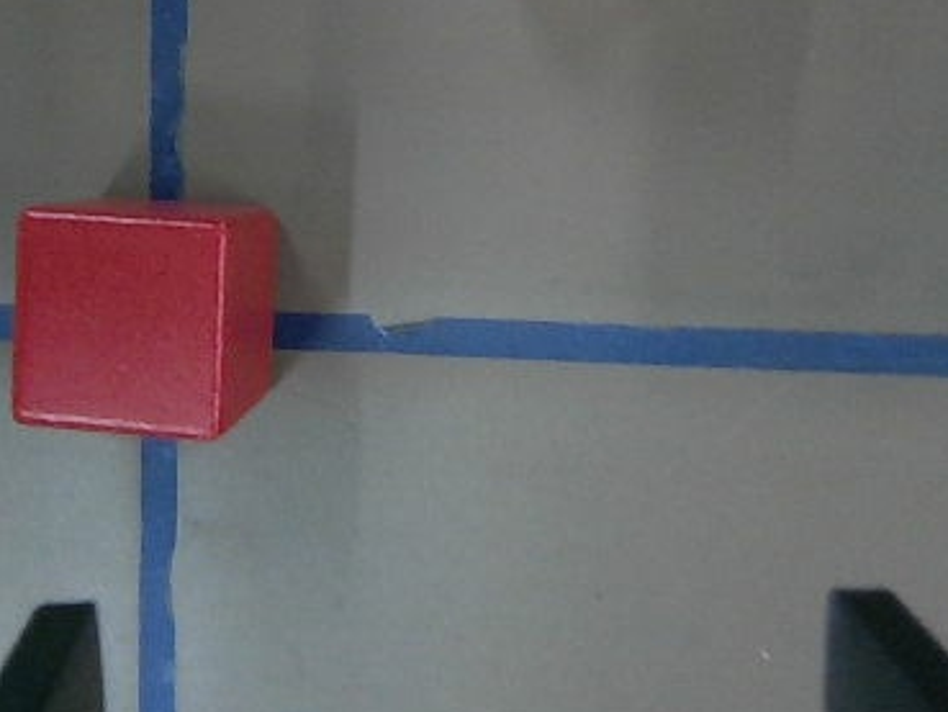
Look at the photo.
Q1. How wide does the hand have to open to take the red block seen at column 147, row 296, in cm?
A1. 6.1 centimeters

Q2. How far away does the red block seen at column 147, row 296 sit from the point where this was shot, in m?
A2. 0.264 meters

